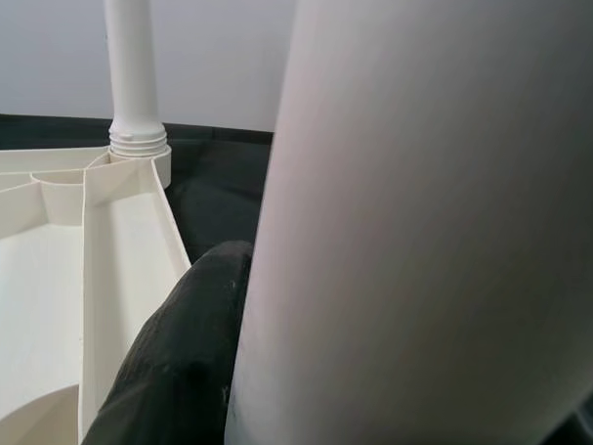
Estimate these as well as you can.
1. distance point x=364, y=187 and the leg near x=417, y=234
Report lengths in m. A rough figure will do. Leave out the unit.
0.01
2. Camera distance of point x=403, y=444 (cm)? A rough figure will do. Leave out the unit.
7
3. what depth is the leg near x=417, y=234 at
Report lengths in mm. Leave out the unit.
52
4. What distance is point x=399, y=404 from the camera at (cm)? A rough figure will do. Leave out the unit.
6
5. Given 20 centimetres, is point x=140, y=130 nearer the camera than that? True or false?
False
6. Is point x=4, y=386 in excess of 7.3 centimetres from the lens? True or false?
True
